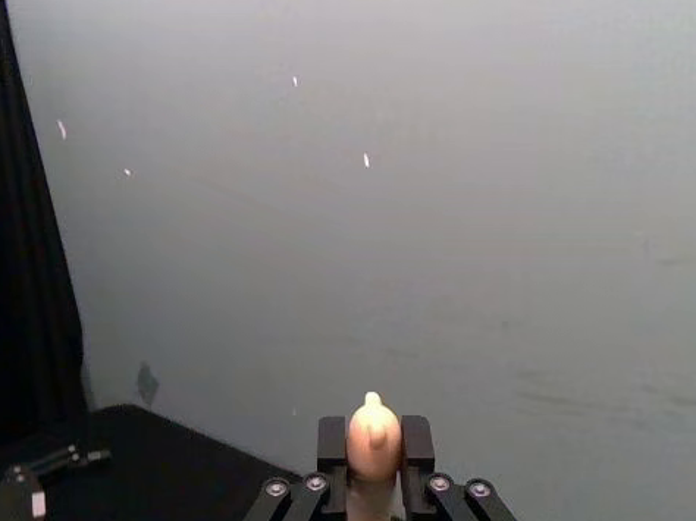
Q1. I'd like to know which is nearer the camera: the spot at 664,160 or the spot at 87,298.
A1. the spot at 664,160

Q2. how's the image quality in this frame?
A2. It's a bit soft and grainy, with the lower left corner very dark.

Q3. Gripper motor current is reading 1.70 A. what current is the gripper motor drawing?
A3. The gripper motor is drawing 1.70 A.

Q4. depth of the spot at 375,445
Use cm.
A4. ~14.8 cm

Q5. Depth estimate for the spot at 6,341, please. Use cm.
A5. ~99.5 cm

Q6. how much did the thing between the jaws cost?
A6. can't tell from the photo

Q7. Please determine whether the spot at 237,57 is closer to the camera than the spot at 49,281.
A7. yes

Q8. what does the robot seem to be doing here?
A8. gripping a small peach-coloured object

